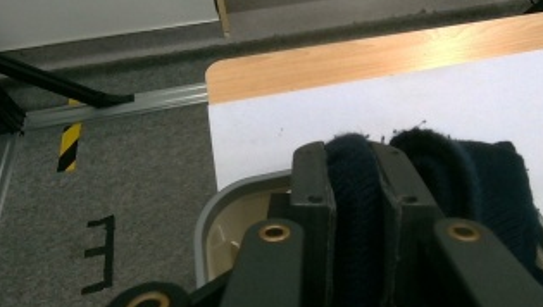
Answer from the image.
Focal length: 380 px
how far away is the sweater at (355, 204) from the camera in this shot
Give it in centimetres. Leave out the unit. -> 9
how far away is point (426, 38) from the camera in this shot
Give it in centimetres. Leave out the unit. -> 48
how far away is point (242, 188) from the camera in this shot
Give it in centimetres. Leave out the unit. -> 23
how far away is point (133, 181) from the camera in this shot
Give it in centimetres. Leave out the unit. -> 110
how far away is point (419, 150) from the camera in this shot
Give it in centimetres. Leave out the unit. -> 12
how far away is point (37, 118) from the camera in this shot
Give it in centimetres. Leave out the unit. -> 127
